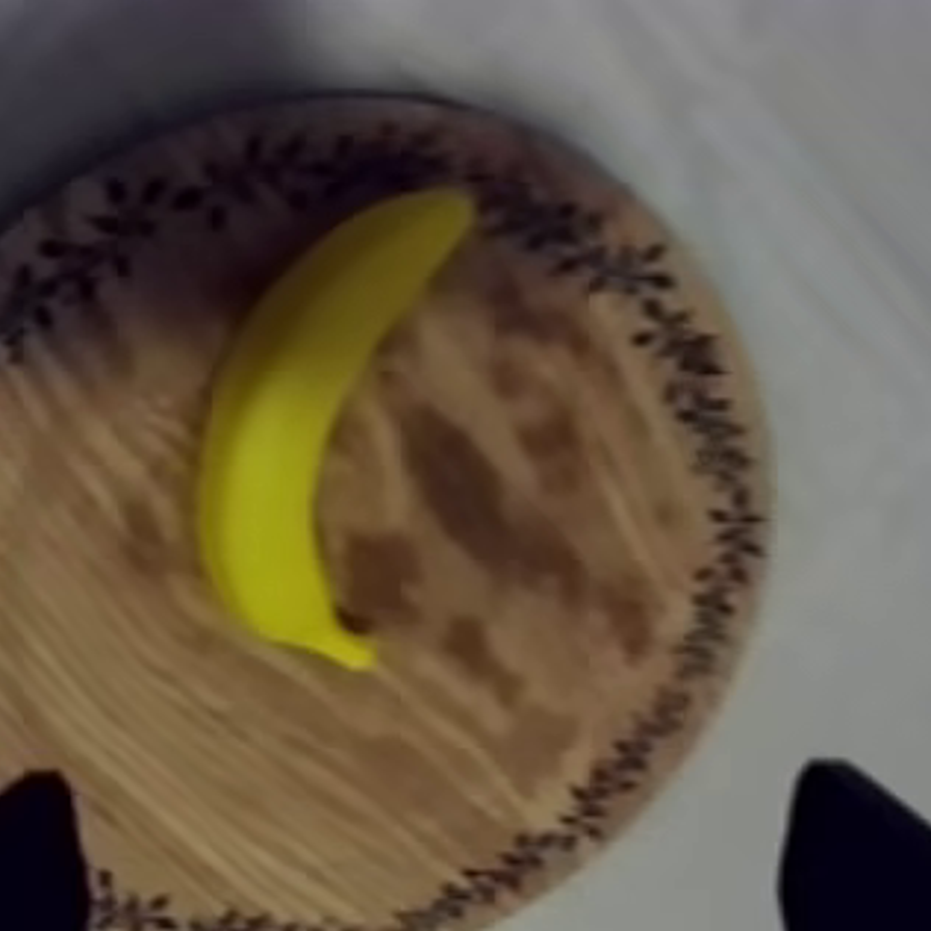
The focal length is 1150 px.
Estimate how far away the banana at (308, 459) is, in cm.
31.6
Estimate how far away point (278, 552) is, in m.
0.304
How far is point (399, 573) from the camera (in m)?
0.357
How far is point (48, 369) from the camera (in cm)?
28.6
